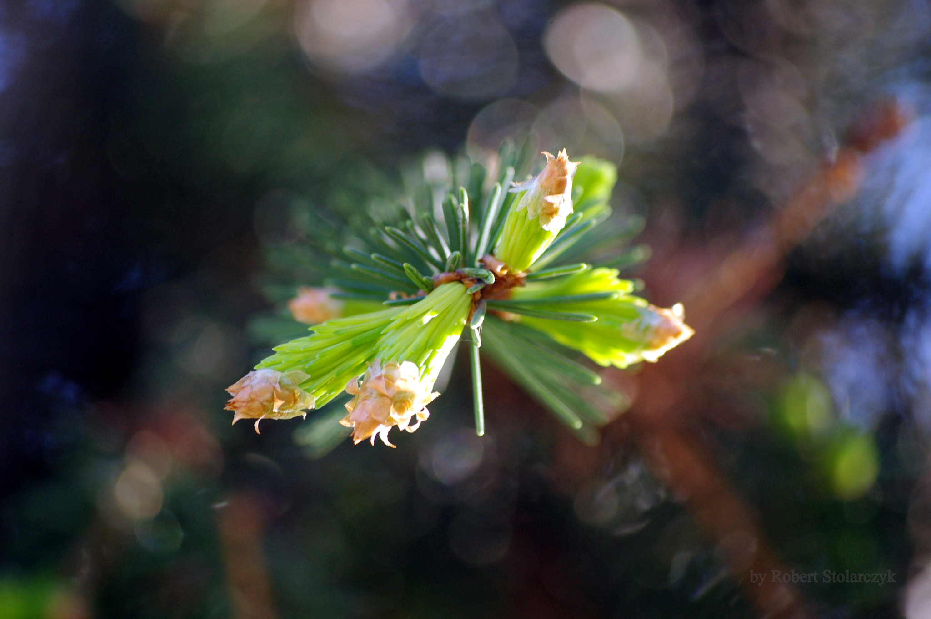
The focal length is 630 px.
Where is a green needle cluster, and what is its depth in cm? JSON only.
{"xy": [468, 296], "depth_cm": 6.3}
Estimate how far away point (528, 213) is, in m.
0.06
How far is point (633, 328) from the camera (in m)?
0.06
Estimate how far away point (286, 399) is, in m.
0.05
